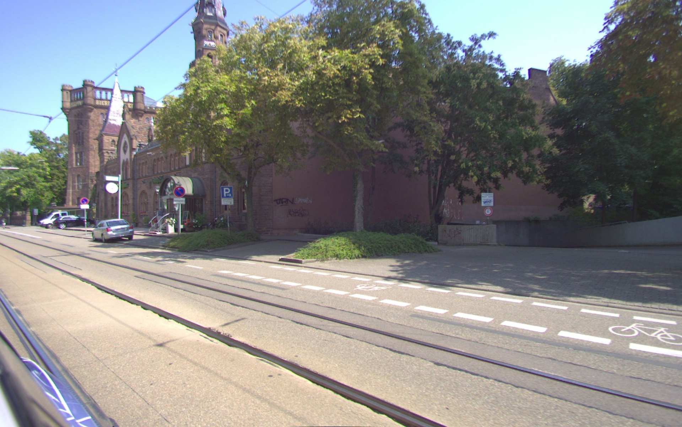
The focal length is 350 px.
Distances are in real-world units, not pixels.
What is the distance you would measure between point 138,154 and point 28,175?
187ft

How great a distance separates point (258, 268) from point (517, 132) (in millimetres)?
12703

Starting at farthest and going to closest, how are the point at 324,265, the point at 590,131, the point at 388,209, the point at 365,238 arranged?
the point at 388,209 → the point at 590,131 → the point at 365,238 → the point at 324,265

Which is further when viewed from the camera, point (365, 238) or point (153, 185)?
point (153, 185)

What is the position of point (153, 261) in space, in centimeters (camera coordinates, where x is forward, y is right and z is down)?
(1300, -670, 173)

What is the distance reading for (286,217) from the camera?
2453cm

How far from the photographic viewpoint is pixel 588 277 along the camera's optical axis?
27.1 ft

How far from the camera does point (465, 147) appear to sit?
54.6 ft

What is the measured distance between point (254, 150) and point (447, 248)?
33.1ft

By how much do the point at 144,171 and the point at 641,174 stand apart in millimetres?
41389

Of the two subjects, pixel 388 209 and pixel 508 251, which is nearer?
pixel 508 251

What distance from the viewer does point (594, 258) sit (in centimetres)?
1141

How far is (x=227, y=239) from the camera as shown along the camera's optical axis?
58.4ft

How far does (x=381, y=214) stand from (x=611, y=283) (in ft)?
65.4

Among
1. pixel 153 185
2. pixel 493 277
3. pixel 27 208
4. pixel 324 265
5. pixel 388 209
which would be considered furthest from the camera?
pixel 27 208

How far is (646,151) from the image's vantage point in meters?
19.9

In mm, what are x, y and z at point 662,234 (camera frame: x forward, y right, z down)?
(17434, 16100, 1064)

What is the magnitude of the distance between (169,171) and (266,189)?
14688 millimetres

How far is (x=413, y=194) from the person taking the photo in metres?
28.3

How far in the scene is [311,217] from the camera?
82.9 ft

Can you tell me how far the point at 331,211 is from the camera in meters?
25.8

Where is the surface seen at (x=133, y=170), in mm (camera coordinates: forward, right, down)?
(39120, -22324, -4412)
